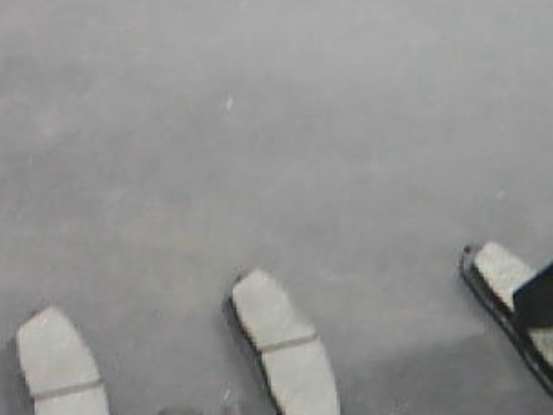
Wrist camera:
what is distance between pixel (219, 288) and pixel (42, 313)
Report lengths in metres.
0.097 m
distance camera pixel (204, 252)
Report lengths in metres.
0.491 m
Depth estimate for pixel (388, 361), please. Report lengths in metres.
0.463 m
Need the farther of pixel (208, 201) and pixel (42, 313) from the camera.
Pixel (208, 201)
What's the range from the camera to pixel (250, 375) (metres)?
0.439 m
